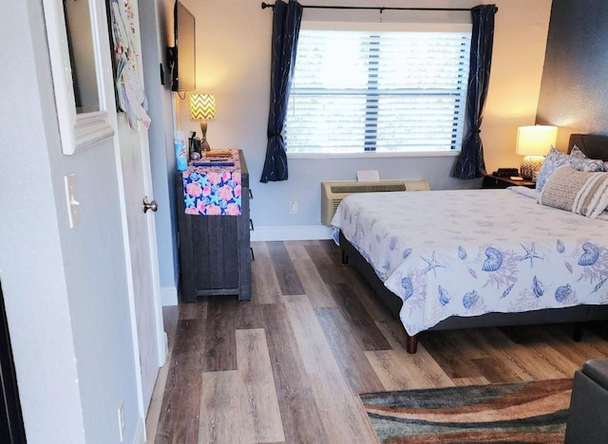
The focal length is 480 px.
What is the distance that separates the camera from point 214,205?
3.16m

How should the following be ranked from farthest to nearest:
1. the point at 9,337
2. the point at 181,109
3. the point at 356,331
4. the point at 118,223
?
the point at 181,109
the point at 356,331
the point at 118,223
the point at 9,337

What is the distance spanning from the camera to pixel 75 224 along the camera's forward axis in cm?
118

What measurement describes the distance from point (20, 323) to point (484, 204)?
3.23m

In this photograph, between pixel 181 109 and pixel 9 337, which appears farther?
pixel 181 109

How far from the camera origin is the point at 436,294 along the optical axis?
2523mm

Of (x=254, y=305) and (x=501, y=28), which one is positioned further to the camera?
(x=501, y=28)

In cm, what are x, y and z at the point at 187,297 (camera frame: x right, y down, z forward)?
(-81, 53, 333)

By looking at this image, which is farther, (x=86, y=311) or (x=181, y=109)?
(x=181, y=109)

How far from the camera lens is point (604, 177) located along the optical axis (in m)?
3.24

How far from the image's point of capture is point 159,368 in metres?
2.48

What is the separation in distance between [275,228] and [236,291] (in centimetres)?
147

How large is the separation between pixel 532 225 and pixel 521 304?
0.61 m

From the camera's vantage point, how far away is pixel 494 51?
15.0ft

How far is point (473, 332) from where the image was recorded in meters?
2.98

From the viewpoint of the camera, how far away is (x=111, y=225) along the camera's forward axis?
1564mm

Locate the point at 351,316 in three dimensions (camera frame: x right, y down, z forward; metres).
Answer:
(0.32, 0.63, 3.17)

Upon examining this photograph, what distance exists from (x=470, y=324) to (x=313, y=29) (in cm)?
296

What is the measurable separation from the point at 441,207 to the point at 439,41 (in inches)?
75.9

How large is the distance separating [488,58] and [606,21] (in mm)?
950

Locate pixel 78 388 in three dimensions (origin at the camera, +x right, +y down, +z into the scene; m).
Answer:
(-0.56, 0.41, 1.17)

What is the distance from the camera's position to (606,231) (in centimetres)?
284

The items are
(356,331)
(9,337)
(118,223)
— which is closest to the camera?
(9,337)
